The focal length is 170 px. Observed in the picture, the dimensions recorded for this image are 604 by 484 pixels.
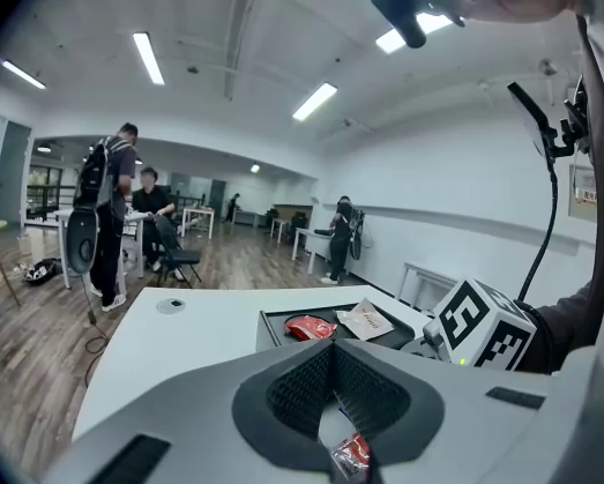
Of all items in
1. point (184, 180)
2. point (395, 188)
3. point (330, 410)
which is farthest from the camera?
point (184, 180)

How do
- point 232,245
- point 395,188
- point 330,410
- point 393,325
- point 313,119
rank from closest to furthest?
point 330,410
point 393,325
point 395,188
point 313,119
point 232,245

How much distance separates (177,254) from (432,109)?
3.904 metres

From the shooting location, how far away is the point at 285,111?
3.499 metres

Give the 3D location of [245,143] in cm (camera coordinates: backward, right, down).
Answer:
(-371.2, -132.1, -221.5)

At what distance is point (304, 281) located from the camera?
8.985 feet

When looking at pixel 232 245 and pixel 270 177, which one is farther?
pixel 270 177

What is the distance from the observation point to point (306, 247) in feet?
16.385

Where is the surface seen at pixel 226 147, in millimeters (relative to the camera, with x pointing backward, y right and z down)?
(-3578, -1689, -2077)

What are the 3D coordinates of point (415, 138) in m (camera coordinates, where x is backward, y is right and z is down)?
(-2.227, 1.737, -1.718)

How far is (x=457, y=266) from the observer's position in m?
1.659

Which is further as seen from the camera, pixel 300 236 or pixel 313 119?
pixel 300 236

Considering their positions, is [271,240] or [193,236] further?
[271,240]

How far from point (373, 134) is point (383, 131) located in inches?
10.88

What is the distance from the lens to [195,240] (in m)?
3.931

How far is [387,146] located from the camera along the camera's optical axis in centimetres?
274.8

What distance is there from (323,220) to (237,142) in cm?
273.2

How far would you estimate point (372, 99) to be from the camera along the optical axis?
2334mm

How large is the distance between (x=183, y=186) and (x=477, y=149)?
6958mm

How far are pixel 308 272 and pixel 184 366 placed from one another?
117.07 inches

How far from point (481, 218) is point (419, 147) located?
1.453 metres

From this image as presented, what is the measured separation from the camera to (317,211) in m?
4.743

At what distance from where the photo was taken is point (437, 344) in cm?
13.1
